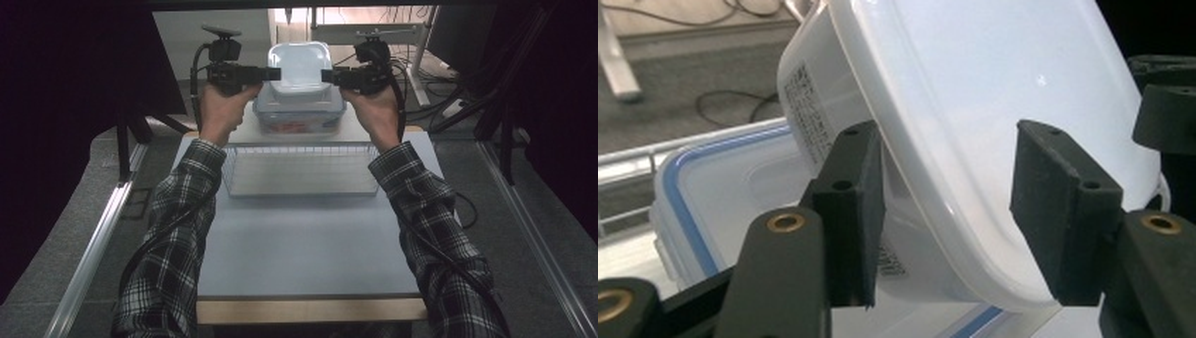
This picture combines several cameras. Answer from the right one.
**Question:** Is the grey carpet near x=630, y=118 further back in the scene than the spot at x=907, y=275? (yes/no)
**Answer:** yes

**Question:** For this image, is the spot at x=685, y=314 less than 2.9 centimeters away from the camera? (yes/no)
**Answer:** no

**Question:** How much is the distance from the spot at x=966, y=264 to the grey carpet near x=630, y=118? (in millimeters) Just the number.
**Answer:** 1414

